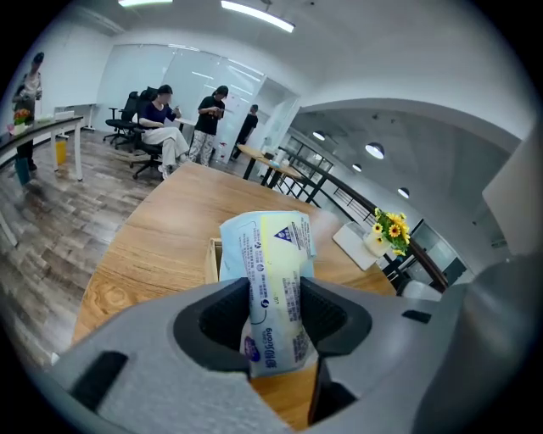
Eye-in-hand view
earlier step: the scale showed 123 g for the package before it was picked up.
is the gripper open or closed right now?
closed around a package

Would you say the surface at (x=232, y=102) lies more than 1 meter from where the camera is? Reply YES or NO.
YES

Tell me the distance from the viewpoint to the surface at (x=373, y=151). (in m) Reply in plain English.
In this image, the depth of the surface at (x=373, y=151) is roughly 2.49 meters.

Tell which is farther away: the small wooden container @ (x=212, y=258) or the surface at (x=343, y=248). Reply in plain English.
Ranking the small wooden container @ (x=212, y=258) and the surface at (x=343, y=248) by depth, the farther comes out as the surface at (x=343, y=248).

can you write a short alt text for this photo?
a gripper holds a plastic package over a wooden table in an office with several people in the background.

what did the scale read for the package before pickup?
the scale read 123 g.

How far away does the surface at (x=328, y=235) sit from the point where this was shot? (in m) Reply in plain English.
Looking through the camera, the surface at (x=328, y=235) is about 0.57 meters away.

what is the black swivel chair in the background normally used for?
it's normally used for sitting at a desk.

